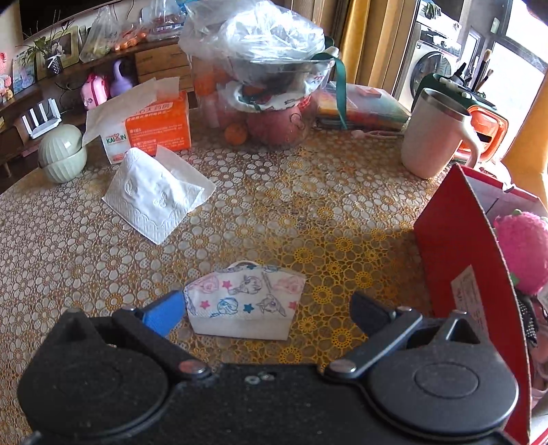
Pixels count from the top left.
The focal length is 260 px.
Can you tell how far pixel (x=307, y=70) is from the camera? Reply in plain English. Pixel (x=307, y=70) has a depth from the camera of 28.2 cm.
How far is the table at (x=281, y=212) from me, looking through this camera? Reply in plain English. The camera's distance to the table at (x=281, y=212) comes out to 28.8 cm.
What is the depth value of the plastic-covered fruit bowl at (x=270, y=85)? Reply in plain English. The camera's distance to the plastic-covered fruit bowl at (x=270, y=85) comes out to 29.4 cm.
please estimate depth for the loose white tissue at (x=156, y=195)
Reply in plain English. From where the picture was taken, the loose white tissue at (x=156, y=195) is about 27.6 cm away.
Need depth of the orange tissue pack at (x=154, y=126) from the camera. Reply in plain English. The distance from the camera to the orange tissue pack at (x=154, y=126) is 29.7 cm.
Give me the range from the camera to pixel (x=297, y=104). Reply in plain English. Relative to the camera, pixel (x=297, y=104) sits at a depth of 32.2 cm.
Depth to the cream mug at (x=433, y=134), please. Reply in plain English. Along the camera's viewing axis, the cream mug at (x=433, y=134) is 29.0 cm out.
